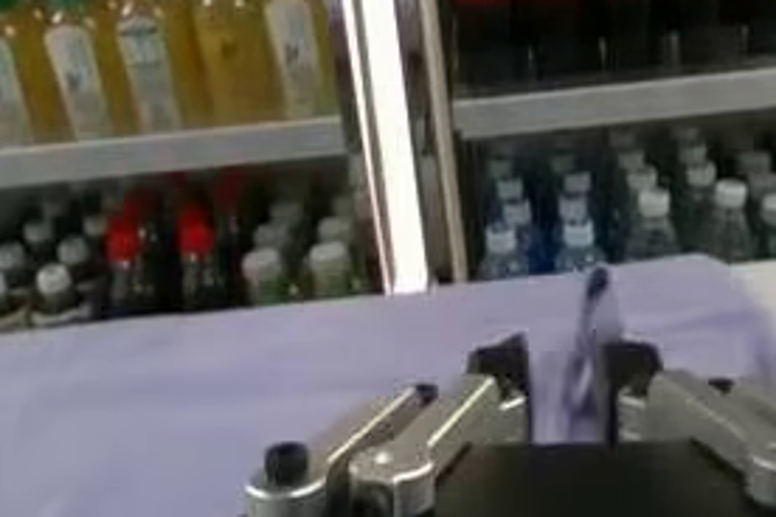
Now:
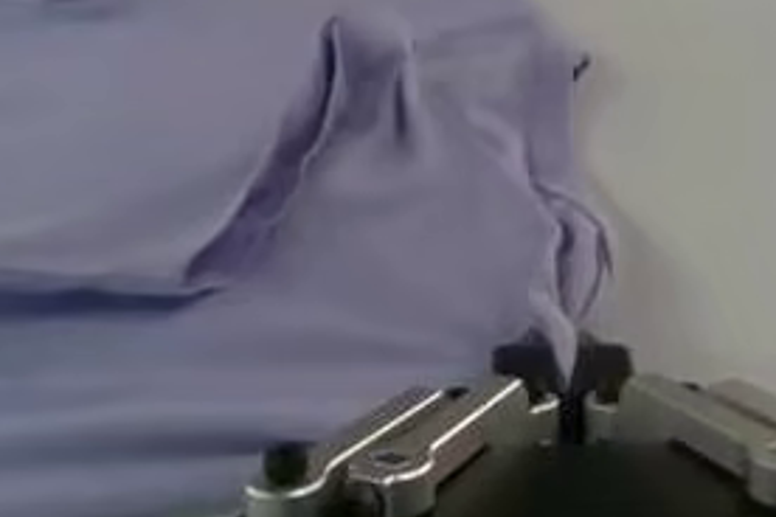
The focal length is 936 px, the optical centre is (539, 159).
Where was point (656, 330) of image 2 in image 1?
out of view
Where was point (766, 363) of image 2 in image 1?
out of view
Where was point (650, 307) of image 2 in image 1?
out of view
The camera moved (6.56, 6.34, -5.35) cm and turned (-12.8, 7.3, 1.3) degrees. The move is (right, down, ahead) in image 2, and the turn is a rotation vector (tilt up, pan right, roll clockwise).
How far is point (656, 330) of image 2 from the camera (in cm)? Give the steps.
Same point in image 1: out of view, so can't triangulate
Depth by eye: about 24.9 cm
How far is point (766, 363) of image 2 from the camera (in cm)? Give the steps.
Same point in image 1: out of view, so can't triangulate
Depth by eye: about 23.8 cm
